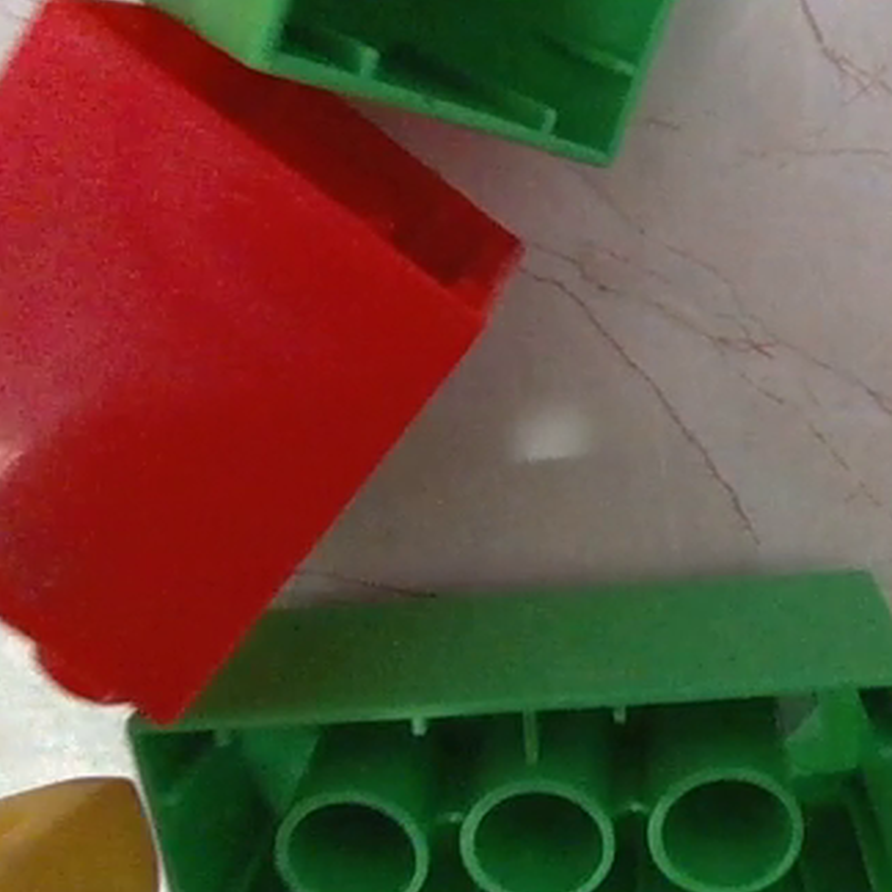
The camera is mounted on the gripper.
What direction should the gripper shift laterally to get closer to the red block near x=144, y=340?
Left
In this photo, with respect to the red block near x=144, y=340, does the long green brick near x=543, y=794 appear left or right?
Right
Would you say the red block near x=144, y=340 is closer to the viewer than the long green brick near x=543, y=794, or farther from the viewer?
Closer
In the image, should the red block near x=144, y=340 move up or down to reach the long green brick near x=543, y=794?
Down
